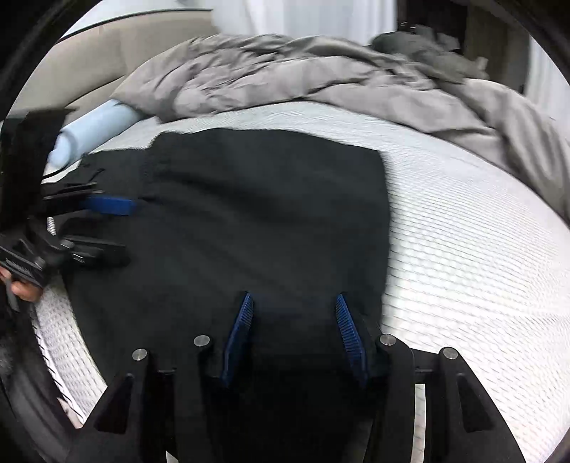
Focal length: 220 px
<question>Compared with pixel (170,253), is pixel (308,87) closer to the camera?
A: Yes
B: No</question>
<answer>B</answer>
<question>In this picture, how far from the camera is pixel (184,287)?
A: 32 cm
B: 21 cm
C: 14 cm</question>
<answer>C</answer>
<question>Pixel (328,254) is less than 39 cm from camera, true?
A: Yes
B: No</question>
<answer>A</answer>
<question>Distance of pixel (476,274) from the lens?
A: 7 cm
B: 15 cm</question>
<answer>B</answer>
